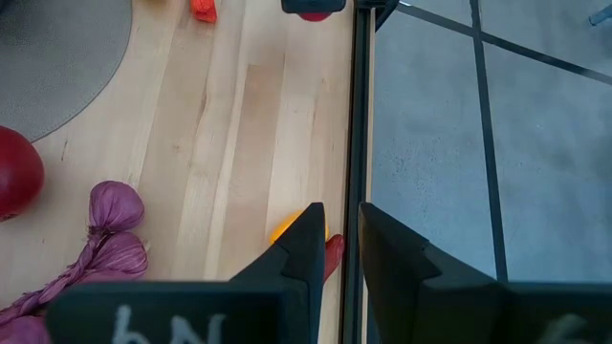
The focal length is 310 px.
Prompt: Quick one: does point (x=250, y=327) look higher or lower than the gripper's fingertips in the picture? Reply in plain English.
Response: In the picture, point (x=250, y=327) appears lower than the gripper's fingertips.

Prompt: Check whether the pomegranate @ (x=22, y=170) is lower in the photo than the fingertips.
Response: No.

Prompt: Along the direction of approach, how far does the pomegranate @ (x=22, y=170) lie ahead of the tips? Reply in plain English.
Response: Estimated 5.3 inches.

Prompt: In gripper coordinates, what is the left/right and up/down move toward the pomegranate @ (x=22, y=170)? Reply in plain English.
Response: In the gripper's frame, pointing the fingers straight at the pomegranate @ (x=22, y=170) calls for a shift of 9.6 inches to the left and 1.2 inches down.

